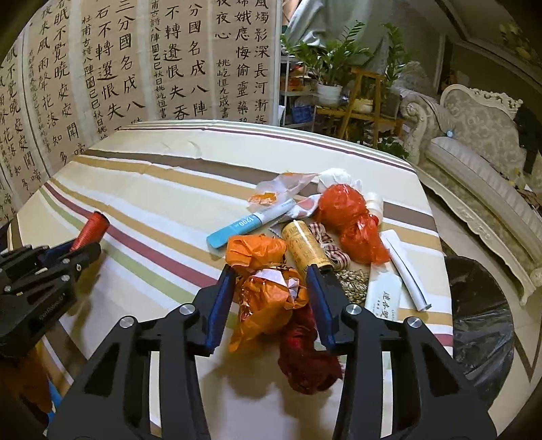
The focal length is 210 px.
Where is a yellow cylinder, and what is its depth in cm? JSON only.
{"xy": [305, 247], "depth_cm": 15.9}
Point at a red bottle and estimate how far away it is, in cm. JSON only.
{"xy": [92, 227], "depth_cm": 14.0}
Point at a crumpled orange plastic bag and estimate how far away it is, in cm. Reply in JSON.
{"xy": [261, 298], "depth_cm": 10.3}
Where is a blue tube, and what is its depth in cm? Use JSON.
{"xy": [244, 223], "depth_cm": 19.1}
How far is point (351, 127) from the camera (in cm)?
119.1
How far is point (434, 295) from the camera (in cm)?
14.0
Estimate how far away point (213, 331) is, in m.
0.071
